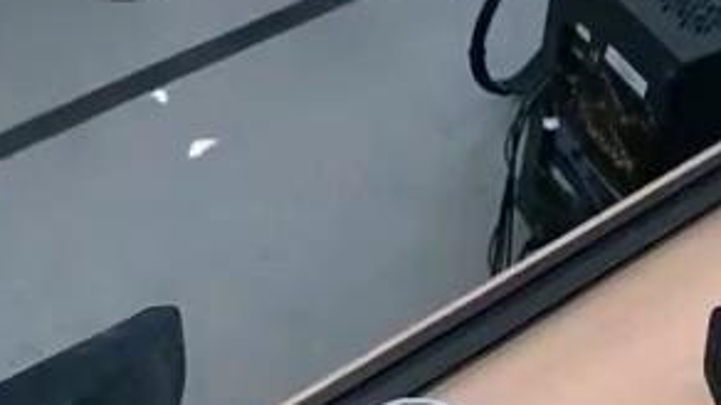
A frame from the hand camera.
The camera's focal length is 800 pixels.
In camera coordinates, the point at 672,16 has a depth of 0.893 meters.
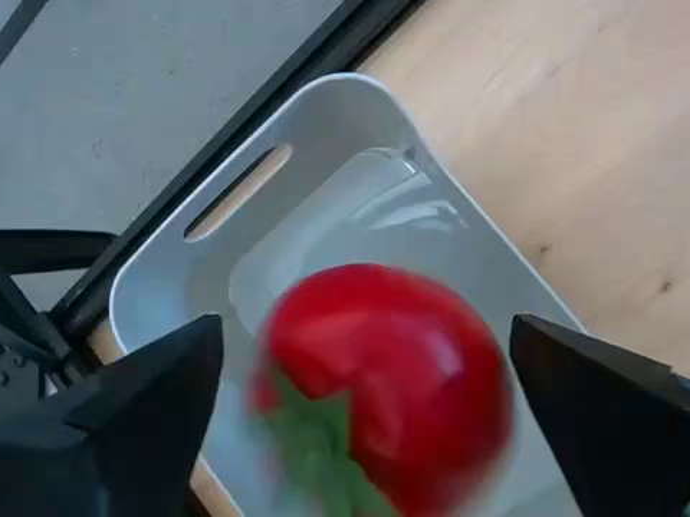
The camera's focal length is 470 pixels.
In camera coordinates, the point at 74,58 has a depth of 1.270 meters.
